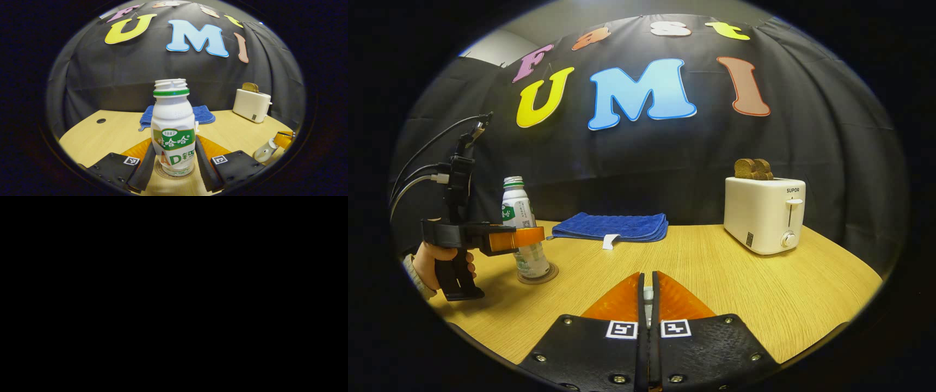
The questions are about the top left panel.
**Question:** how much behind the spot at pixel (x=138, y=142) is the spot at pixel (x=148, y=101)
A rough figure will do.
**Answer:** 9 in, approximately.

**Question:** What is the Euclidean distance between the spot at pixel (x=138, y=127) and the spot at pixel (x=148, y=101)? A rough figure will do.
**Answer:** Somewhere around 7 in.

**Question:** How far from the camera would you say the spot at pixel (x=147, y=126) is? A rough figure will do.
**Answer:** Around 13 in.

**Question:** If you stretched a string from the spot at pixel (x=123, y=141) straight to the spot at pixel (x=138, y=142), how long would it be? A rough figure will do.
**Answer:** It's about 2 in.

